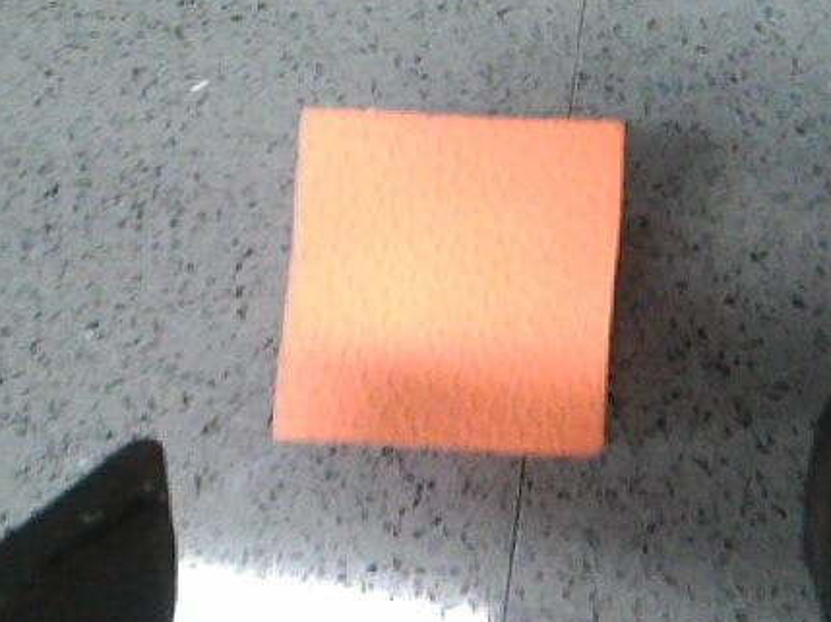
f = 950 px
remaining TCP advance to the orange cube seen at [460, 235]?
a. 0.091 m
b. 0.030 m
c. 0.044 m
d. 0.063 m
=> d
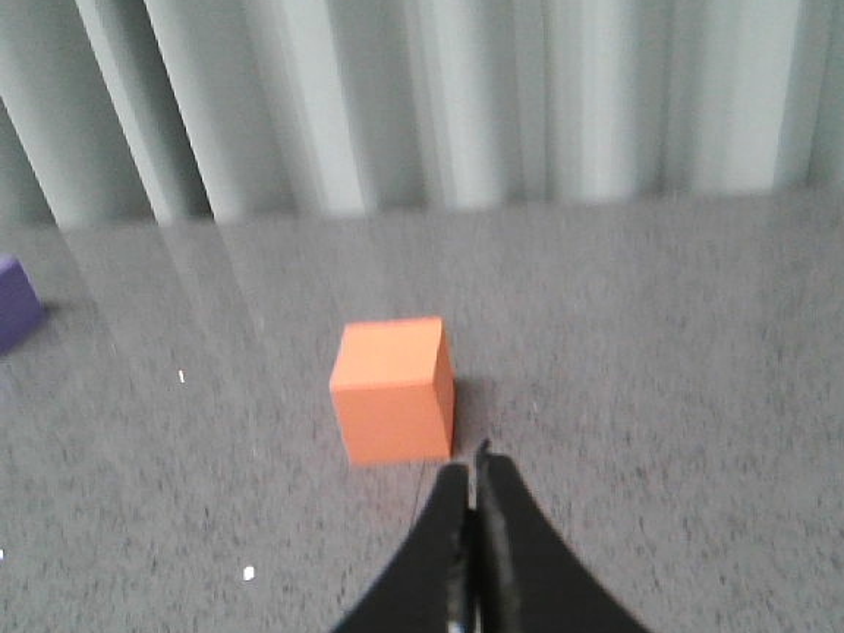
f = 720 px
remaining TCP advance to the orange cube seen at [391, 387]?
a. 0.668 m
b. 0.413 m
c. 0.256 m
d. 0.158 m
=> c
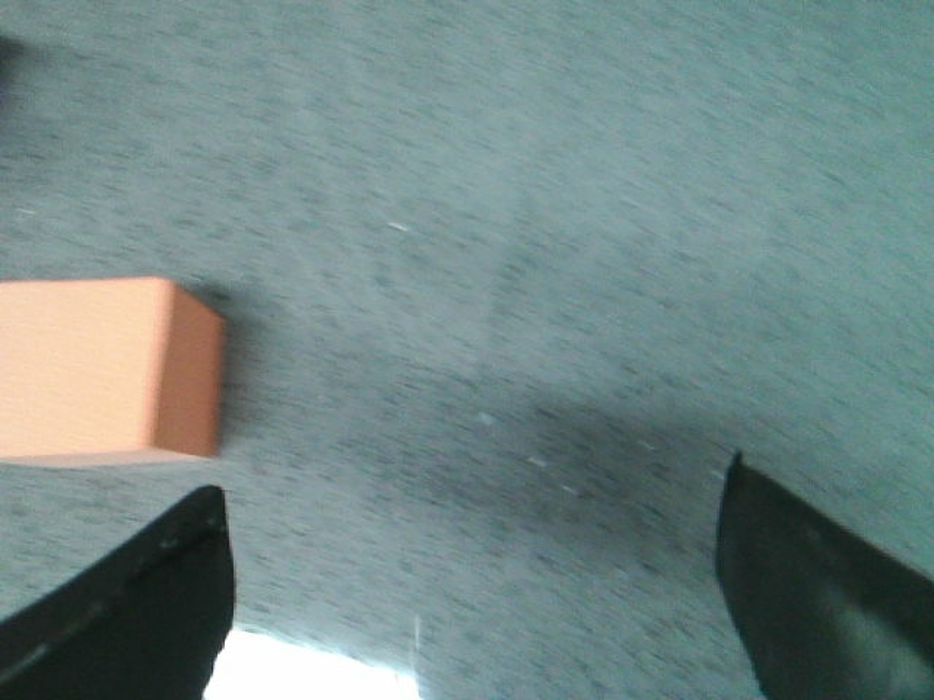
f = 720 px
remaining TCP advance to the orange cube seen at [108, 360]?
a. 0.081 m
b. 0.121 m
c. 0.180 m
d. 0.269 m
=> b
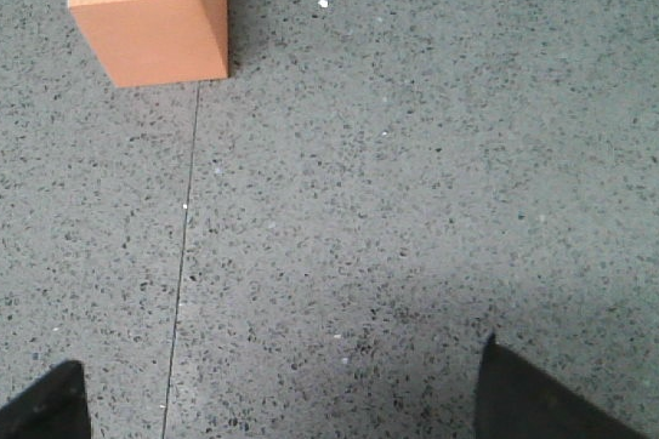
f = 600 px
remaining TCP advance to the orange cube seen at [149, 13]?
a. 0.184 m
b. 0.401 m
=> a
